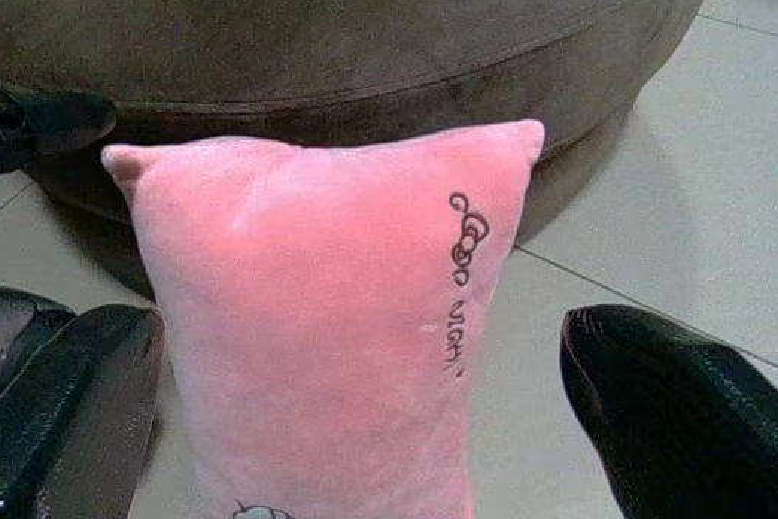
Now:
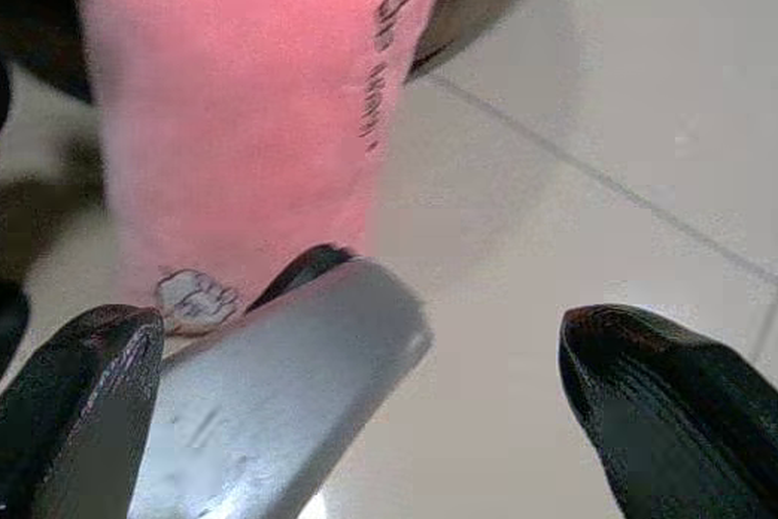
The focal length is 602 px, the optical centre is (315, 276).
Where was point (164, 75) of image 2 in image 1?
[227, 332]
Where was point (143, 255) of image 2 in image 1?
[216, 493]
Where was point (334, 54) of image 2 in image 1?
[404, 300]
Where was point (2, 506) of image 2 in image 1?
on the gripper
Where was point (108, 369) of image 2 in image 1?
on the gripper
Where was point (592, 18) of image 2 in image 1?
[698, 167]
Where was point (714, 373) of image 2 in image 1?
on the gripper
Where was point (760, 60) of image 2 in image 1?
out of view
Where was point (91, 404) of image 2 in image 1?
on the gripper
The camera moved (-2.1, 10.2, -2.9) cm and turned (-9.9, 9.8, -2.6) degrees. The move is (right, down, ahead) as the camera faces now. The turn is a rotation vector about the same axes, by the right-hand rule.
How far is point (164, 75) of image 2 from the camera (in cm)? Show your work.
In image 1: (227, 332)
Lens distortion: small
Without the rotation = (227, 332) rotated by (9.9, -9.8, 2.6) degrees = (118, 221)
Disparity in y = 221 - 75 = 146 px
Pixels from centre = 221 - 276 = -55 px
Depth = (focal length * move down - pixels from centre * move ahead) / disparity = (602 * 10.2 - (-55) * (-2.9)) / 146 = (6140.4 - 159.5) / 146 = 5980.9 / 146 = 41.0 cm
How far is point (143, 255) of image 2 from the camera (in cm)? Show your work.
In image 1: (216, 493)
Lens distortion: small
Without the rotation = (216, 493) rotated by (9.9, -9.8, 2.6) degrees = (106, 381)
Disparity in y = 381 - 255 = 126 px
Pixels from centre = 381 - 276 = 105 px
Depth = (focal length * move down - pixels from centre * move ahead) / disparity = (602 * 10.2 - 105 * (-2.9)) / 126 = (6140.4 - (-304.5)) / 126 = 6444.9 / 126 = 51.1 cm
